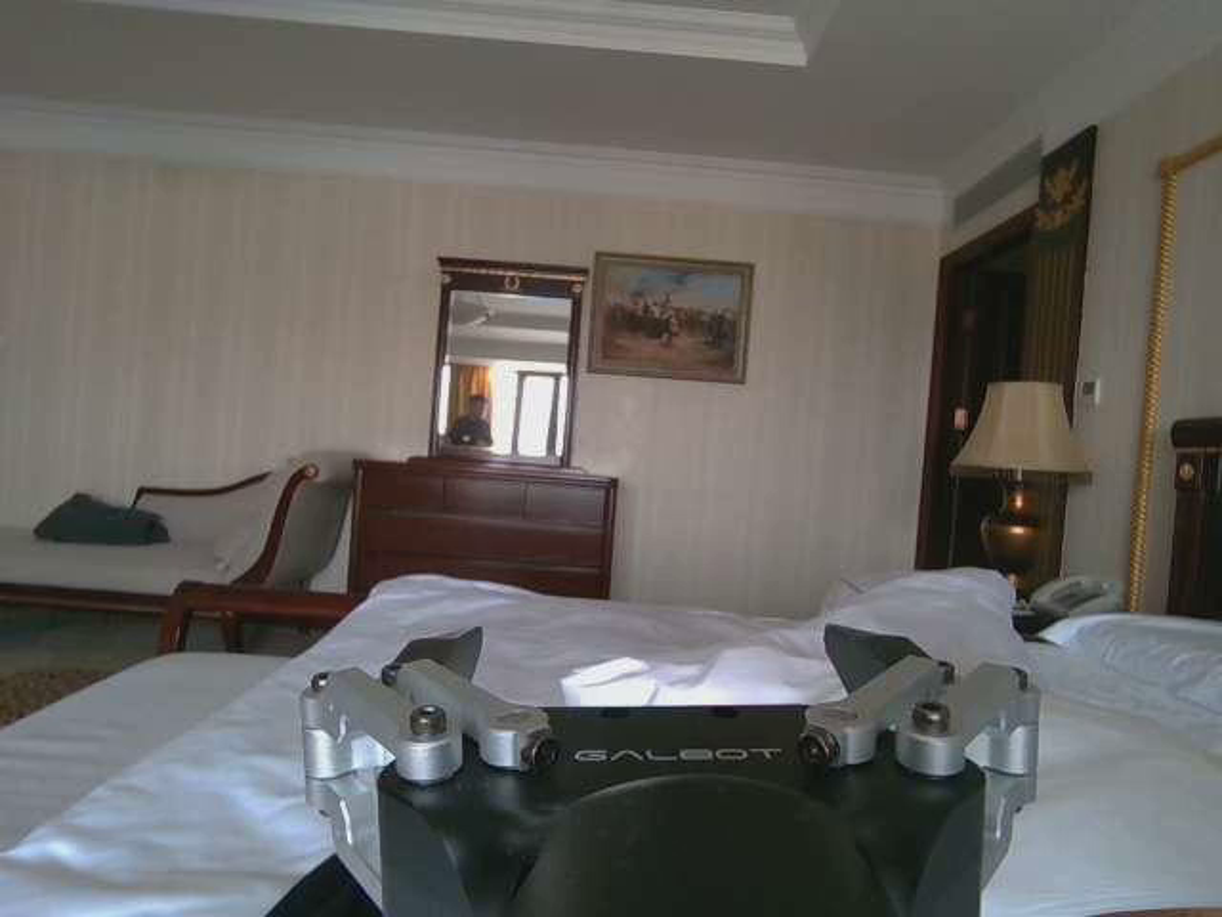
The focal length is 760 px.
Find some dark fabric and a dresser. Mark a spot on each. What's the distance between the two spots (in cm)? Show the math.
Dark fabric: pixel (83, 520), depth ≈ 331.7 cm
Dresser: pixel (524, 526), depth ≈ 325.7 cm
Difference in the image plane ≈ 196.2 cm
Depth difference = 331.7 - 325.7 = 6.0 cm
Distance = √(difference in the image plane² + depth difference²) = √(196.2² + 6.0²) = 196.3 cm
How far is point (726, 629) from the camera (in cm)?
160.6
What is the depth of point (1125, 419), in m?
2.33
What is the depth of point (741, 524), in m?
3.75
